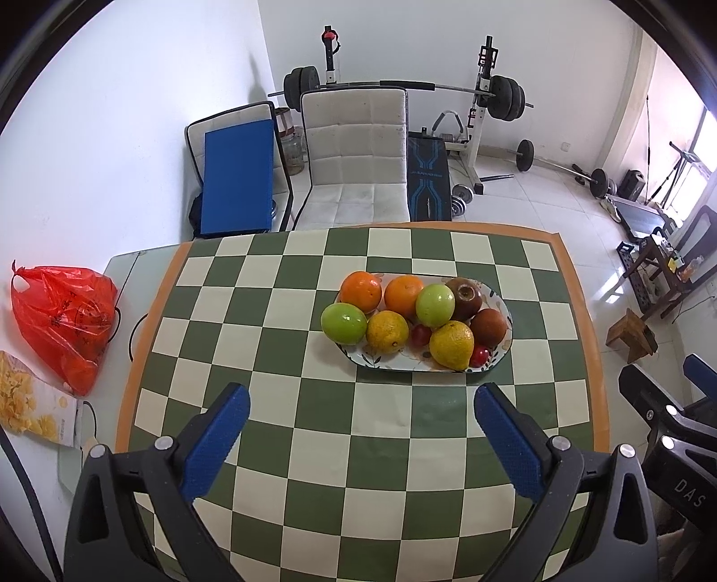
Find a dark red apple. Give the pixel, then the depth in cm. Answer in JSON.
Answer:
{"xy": [466, 299], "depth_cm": 37.4}

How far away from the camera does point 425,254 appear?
498 millimetres

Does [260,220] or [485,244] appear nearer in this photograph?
[485,244]

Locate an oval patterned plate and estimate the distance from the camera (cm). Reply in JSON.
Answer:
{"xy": [505, 343], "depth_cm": 37.5}

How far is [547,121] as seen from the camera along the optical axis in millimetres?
1576

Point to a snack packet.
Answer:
(32, 408)

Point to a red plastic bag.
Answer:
[63,314]

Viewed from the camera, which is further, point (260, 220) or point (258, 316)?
point (260, 220)

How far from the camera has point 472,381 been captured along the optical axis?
0.38 meters

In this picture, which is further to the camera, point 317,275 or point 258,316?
point 317,275

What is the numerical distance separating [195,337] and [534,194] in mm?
2314

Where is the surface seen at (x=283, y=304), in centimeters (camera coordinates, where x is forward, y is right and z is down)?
(46.0, -13.2, 0.0)

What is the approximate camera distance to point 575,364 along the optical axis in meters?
0.37

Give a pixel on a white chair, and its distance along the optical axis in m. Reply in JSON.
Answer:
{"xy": [359, 152], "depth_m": 0.995}

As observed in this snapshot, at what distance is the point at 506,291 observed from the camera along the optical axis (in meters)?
0.45

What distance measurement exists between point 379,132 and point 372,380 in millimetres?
937

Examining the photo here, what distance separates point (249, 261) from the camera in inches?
20.31

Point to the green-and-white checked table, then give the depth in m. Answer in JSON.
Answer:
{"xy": [314, 430], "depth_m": 0.355}

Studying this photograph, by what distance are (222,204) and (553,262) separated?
42.73 inches

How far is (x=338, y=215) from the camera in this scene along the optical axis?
3.312 feet

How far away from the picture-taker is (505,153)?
1964 mm

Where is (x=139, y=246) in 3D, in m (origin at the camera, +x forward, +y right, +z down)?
(0.719, -0.777, -0.200)

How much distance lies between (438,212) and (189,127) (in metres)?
1.34
